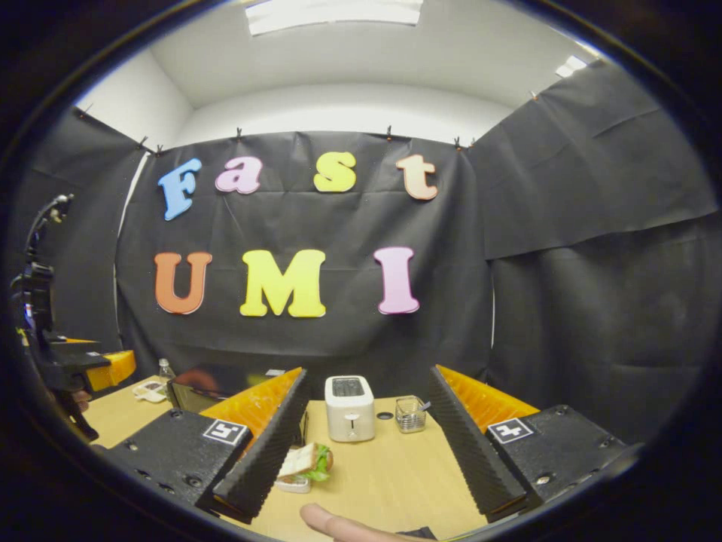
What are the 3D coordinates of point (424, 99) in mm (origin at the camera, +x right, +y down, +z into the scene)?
(478, -1447, 1314)

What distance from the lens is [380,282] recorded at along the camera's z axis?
3.373 ft

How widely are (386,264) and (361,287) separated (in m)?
0.158

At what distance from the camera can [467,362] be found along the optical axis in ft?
3.326

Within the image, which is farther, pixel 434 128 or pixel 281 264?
pixel 434 128

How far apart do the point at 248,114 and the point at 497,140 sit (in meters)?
1.481

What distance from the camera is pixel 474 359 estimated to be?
3.343ft

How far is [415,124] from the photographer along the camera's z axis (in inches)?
48.83

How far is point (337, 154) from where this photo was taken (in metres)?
1.109

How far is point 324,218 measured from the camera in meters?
1.050

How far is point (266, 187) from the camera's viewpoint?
102.7 cm

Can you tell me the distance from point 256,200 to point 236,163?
29.8 cm

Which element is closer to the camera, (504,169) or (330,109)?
(504,169)

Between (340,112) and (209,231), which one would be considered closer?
(209,231)

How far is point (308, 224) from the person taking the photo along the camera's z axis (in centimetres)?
103.5

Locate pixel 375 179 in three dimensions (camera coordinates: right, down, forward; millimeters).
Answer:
(72, -512, 1119)

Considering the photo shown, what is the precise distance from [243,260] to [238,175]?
50.8cm

